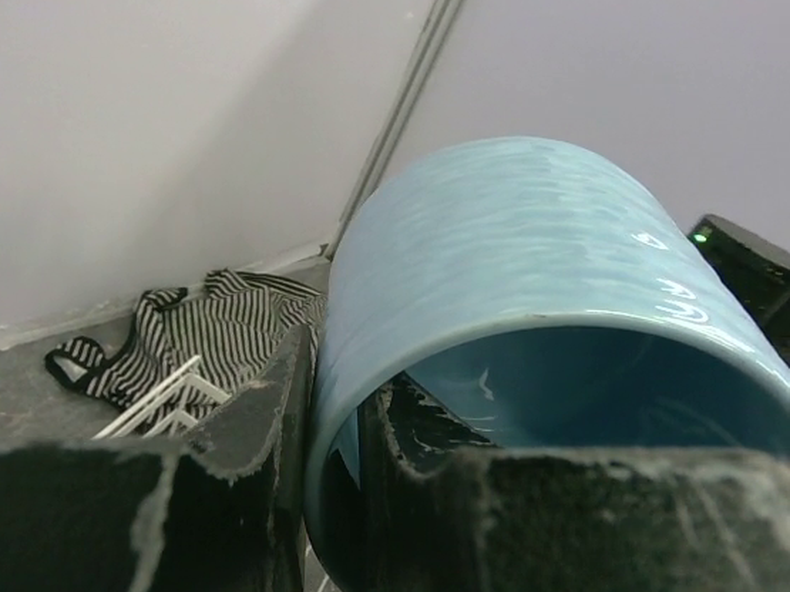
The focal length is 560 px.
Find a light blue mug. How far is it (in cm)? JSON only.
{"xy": [513, 272], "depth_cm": 9.1}
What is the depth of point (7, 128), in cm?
49.0
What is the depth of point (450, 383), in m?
0.161
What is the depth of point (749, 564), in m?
0.030
